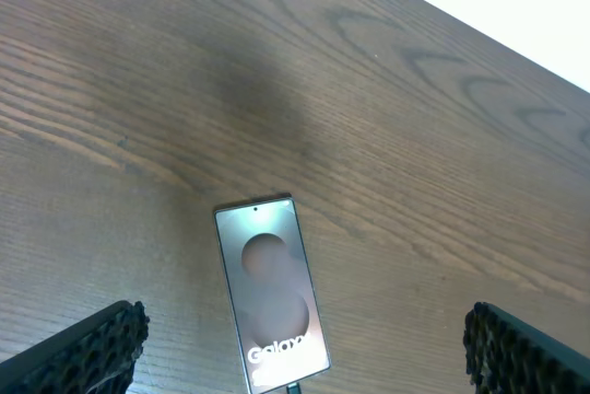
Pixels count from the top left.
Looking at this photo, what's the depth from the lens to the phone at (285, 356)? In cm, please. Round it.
31
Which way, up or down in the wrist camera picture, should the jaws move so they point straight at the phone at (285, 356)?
down
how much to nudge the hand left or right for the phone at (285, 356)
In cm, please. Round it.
2 to the left
